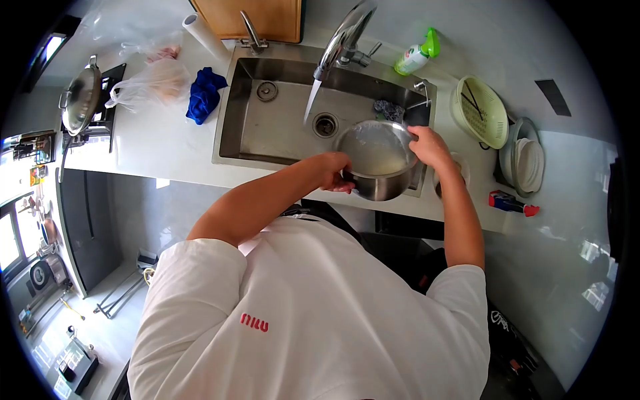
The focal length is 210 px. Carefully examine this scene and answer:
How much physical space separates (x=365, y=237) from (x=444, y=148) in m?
1.212

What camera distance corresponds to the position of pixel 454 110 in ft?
1.797

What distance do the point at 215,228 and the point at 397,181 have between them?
436 mm

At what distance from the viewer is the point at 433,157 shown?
0.371 metres

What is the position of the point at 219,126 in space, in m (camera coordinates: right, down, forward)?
(-0.301, -0.272, 0.582)

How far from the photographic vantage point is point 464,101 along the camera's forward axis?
561 mm

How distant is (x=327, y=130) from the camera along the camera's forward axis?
33.66 inches

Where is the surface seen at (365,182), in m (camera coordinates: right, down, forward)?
(0.142, -0.070, 0.519)

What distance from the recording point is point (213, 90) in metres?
0.526

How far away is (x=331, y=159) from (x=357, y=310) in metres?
0.303

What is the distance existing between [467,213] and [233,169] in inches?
26.70

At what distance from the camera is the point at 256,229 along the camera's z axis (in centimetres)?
36.6

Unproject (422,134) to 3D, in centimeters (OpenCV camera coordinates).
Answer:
(25.6, -17.5, 40.2)

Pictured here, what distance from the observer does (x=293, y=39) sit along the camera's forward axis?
0.473 metres

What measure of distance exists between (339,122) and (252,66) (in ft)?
1.455

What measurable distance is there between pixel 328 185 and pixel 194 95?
54.1cm

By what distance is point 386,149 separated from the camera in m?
0.555

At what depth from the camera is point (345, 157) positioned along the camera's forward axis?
17.75 inches
